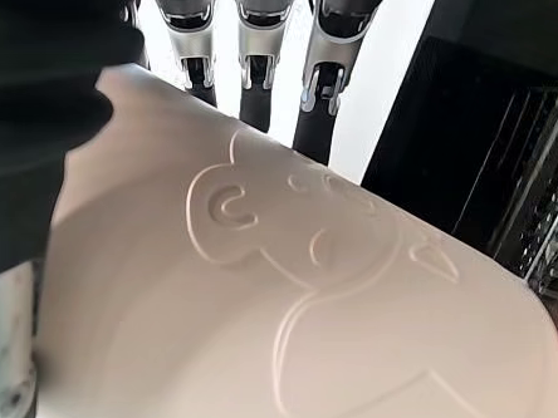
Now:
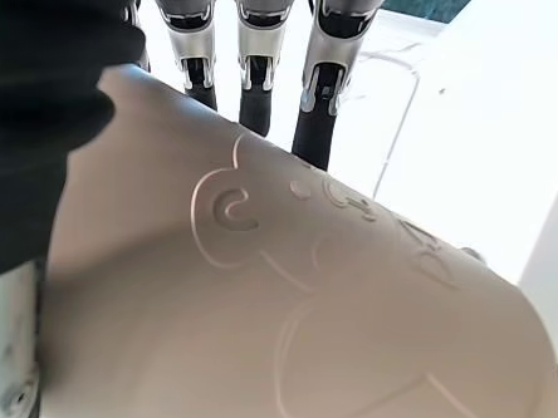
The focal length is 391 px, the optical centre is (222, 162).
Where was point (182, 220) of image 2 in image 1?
moved
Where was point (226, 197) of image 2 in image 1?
moved
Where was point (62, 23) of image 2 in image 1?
on the gripper
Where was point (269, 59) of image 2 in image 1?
on the gripper
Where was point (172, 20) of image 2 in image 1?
on the gripper
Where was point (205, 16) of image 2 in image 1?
on the gripper
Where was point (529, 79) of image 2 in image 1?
out of view
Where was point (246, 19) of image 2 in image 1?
on the gripper
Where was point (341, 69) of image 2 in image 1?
on the gripper
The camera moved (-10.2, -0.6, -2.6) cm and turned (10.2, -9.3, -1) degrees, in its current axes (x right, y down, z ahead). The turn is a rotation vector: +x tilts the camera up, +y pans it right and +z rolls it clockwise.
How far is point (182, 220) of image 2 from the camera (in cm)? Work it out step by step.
Match in image 1: it moved, so can't triangulate
Estimated depth: about 8.4 cm
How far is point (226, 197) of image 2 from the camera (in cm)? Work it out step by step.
Match in image 1: it moved, so can't triangulate
Estimated depth: about 9.0 cm
